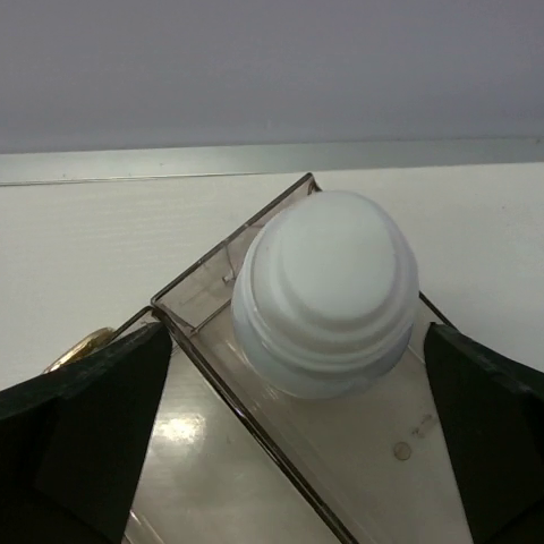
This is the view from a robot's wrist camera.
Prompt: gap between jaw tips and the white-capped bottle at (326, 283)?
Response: 0.083 m

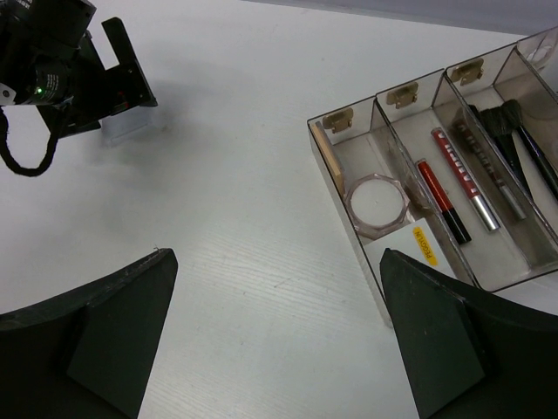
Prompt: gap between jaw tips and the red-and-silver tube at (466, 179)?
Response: 0.306 m

